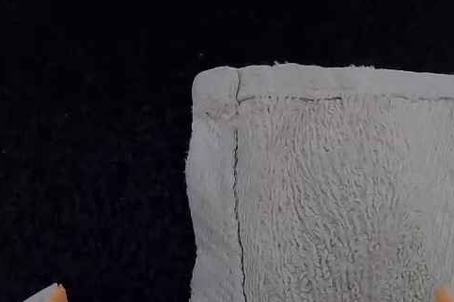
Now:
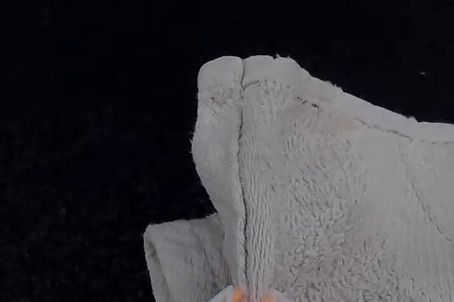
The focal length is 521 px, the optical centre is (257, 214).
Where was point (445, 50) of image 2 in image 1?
out of view
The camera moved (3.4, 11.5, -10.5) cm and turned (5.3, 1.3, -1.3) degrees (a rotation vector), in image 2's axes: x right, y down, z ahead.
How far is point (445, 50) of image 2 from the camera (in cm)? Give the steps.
In image 1: out of view, so can't triangulate
Depth ≈ 24.7 cm
